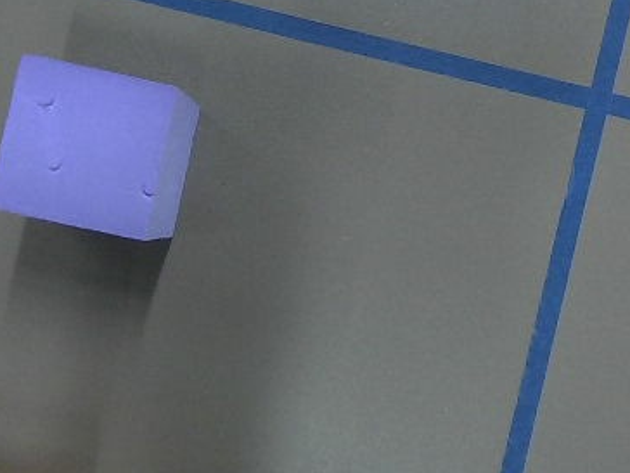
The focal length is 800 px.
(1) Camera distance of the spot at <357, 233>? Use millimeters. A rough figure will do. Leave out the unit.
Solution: 363
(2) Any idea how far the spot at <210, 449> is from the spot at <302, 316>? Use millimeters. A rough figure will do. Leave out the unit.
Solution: 72
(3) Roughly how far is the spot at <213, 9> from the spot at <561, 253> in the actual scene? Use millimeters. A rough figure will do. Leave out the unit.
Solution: 194
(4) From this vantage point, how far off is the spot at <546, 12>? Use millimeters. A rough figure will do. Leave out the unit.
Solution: 359
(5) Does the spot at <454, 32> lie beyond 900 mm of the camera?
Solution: no
